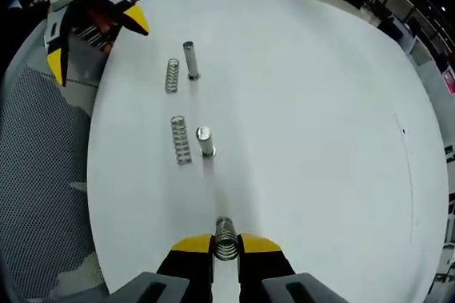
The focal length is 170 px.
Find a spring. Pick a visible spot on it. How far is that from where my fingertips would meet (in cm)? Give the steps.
Where the fingertips would meet: pixel (224, 240), depth ≈ 12.5 cm
Spring: pixel (225, 233), depth ≈ 12.0 cm
Forward = object depth - fingertip depth = 12.0 - 12.5 = -0.5 cm
Right of the fingertips ≈ 0.0 cm
Down from the fingertips ≈ -0.9 cm
Total distance = √(forward² + right² + down²) = √((-0.5)² + 0.0² + (-0.9)²) = 1.0 cm
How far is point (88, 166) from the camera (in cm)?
18.0
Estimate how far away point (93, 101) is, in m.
0.22
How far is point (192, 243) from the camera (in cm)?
9.8
